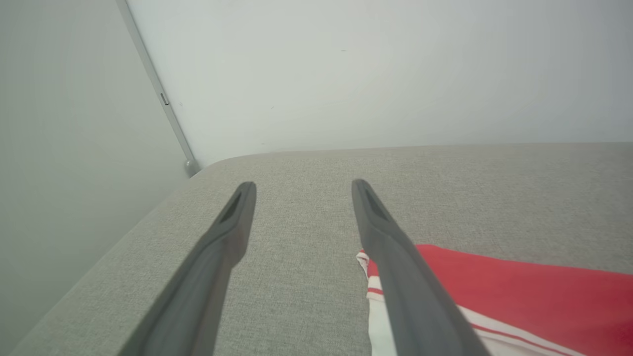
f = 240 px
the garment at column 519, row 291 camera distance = 186 millimetres
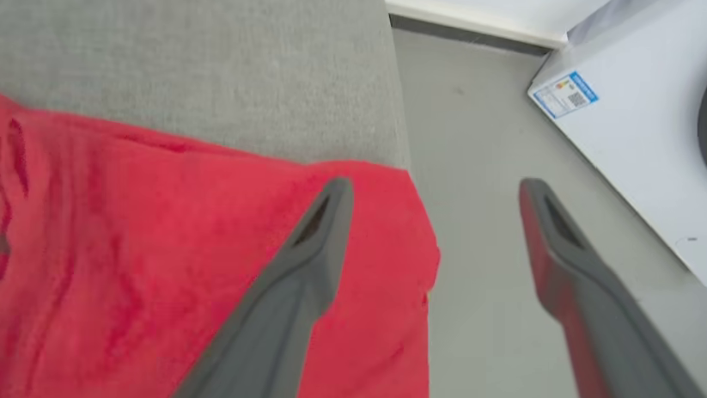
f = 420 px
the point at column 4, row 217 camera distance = 165 millimetres
